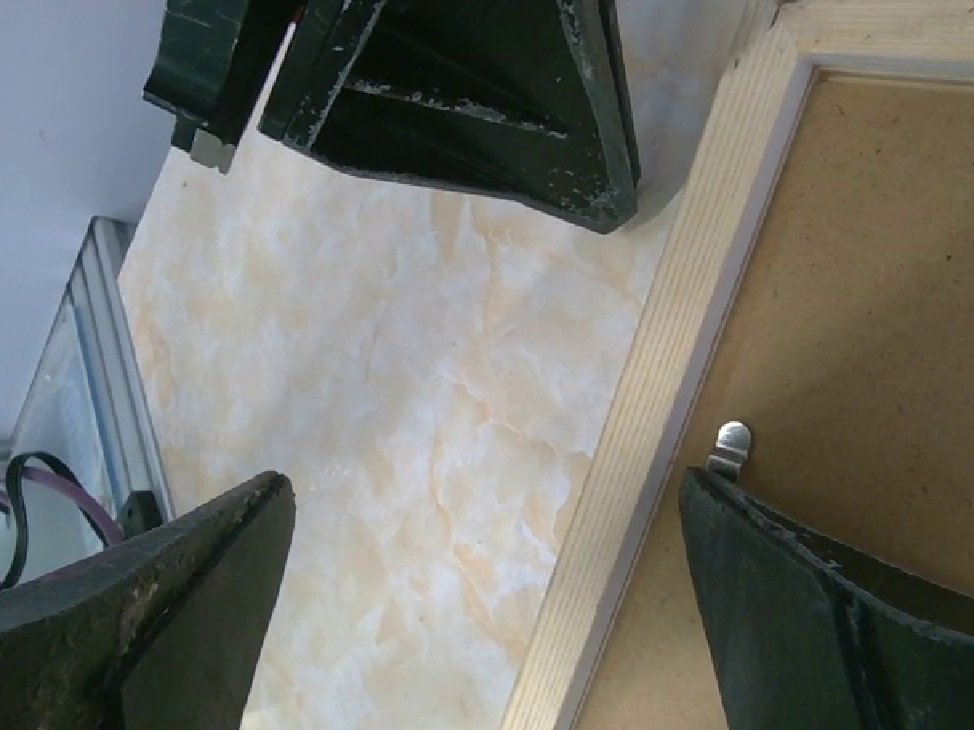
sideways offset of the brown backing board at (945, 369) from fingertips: Right: 0.08 metres
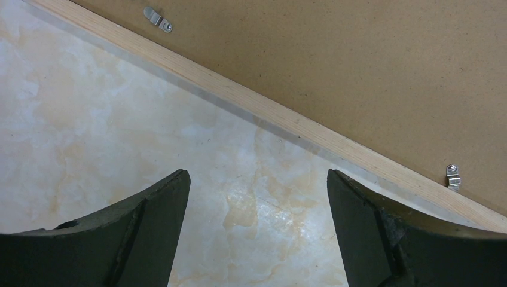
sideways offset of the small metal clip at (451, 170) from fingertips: Right: 0.15 metres
